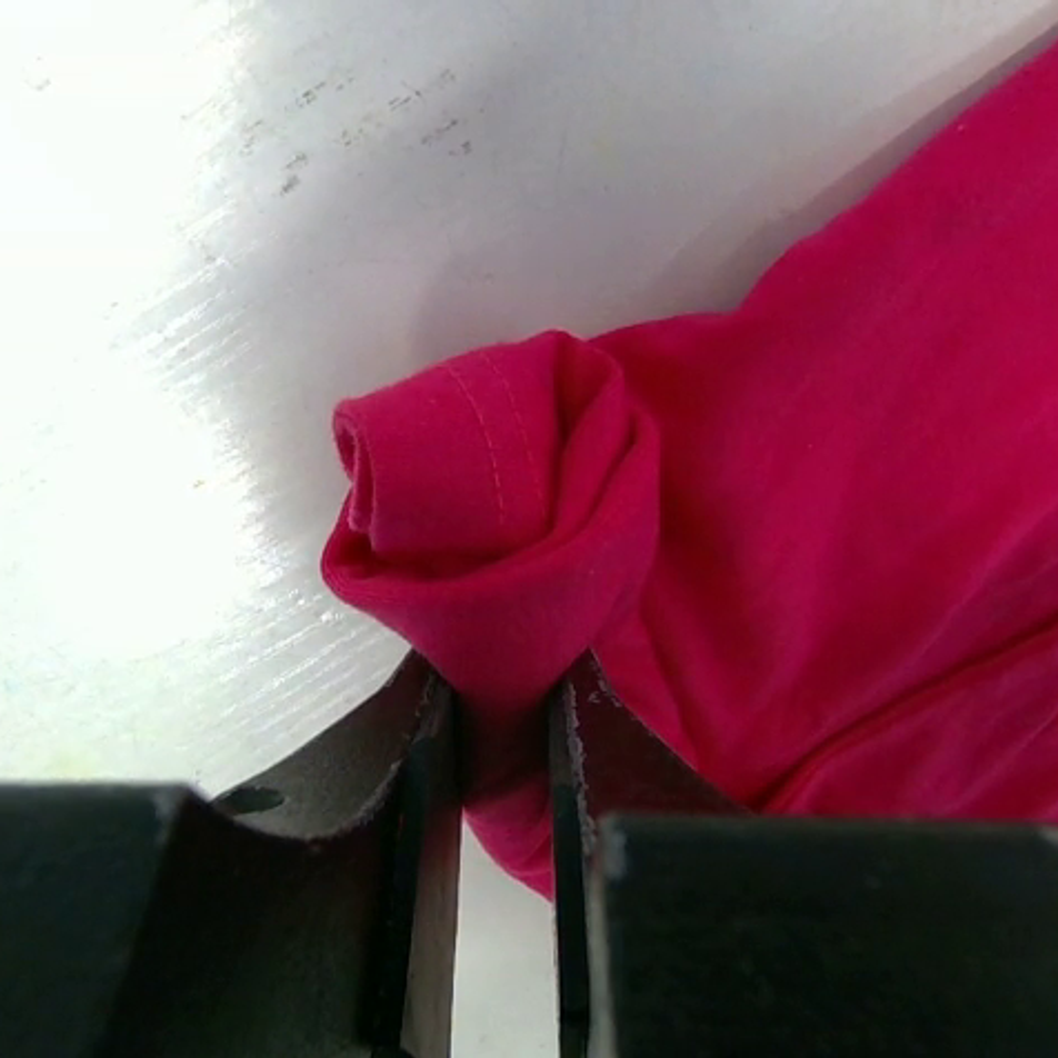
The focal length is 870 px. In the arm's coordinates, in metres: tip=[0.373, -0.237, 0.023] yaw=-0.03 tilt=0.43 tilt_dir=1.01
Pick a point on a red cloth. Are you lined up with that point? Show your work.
Red cloth: at (901, 532)
Where the gripper would land: (515, 642)
Gap right in the picture ≈ 0.075 m
Gap up in the picture ≈ 0.010 m
Picture right, in the arm's axes = (cos(yaw), sin(yaw)) = (cos(-0.03), sin(-0.03)) = (1.000, -0.030)
Picture up, in the arm's axes = (-sin(yaw), cos(yaw)) = (0.030, 1.000)
Move = gap right * picture right + gap up * picture up = 0.075 * (1.000, -0.030) + 0.010 * (0.030, 1.000) = (0.075, 0.008) m
New position = tip + move = (0.373, -0.237) + (0.075, 0.008) = (0.448, -0.229) m
Length of the move = sqrt(0.075^2 + 0.008^2) = 0.075 m
Lined up (within 0.02 m)? 0.075 >= 0.02, so no
